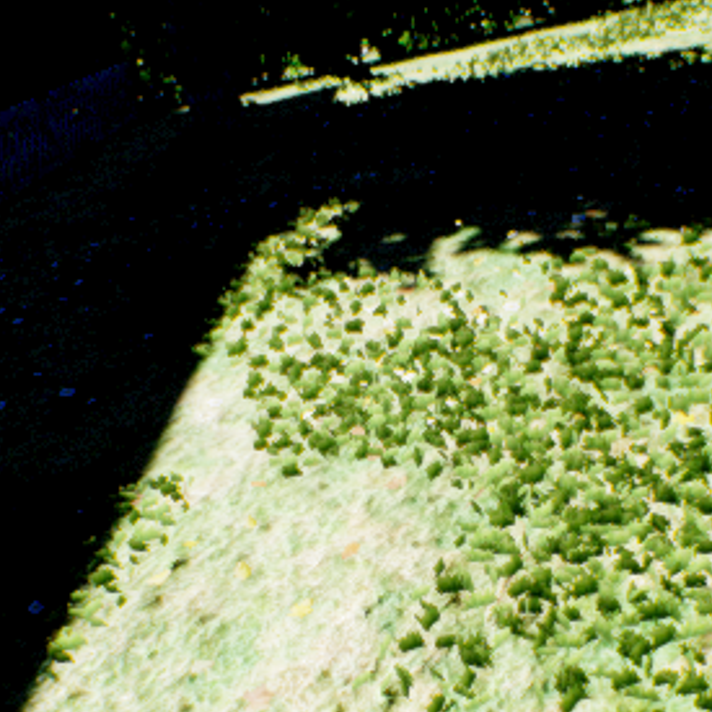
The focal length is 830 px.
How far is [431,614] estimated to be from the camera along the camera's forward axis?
2.77 m

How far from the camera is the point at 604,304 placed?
5.02m

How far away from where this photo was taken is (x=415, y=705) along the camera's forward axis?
96.4 inches

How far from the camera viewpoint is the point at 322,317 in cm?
589

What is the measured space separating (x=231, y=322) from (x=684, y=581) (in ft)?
13.4

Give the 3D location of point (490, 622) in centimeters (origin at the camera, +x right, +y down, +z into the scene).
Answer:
(47, 92, 272)

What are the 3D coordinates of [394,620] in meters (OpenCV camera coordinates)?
(0.14, 0.95, 2.84)

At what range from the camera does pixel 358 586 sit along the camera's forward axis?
307 centimetres

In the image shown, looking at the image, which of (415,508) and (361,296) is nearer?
(415,508)

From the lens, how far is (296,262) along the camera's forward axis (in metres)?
7.17

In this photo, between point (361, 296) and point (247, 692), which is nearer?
point (247, 692)

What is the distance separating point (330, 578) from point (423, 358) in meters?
1.81

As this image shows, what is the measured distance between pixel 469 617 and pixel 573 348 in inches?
82.9

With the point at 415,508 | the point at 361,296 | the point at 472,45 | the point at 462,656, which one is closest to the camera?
the point at 462,656

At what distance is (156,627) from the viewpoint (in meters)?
3.11

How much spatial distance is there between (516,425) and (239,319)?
2.92 metres

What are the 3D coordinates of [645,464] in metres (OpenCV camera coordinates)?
(1.20, 0.46, 3.35)

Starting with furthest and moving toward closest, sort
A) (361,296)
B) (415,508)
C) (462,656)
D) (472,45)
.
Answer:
(472,45) → (361,296) → (415,508) → (462,656)

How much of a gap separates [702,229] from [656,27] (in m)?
11.2

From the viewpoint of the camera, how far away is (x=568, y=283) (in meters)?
5.29

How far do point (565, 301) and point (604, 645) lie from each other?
2863 millimetres

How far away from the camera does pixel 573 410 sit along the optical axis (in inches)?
151

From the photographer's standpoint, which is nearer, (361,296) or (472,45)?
(361,296)
